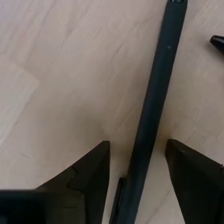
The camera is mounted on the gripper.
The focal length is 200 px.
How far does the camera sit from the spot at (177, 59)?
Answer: I'd estimate 10 cm.
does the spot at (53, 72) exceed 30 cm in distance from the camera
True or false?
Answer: false
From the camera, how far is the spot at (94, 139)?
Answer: It's 11 cm away.
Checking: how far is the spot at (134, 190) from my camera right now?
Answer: About 11 cm from the camera.
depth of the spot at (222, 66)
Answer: About 10 cm.
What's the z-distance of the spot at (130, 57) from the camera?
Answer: Its depth is about 10 cm.
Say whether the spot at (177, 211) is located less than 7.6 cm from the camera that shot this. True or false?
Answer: false
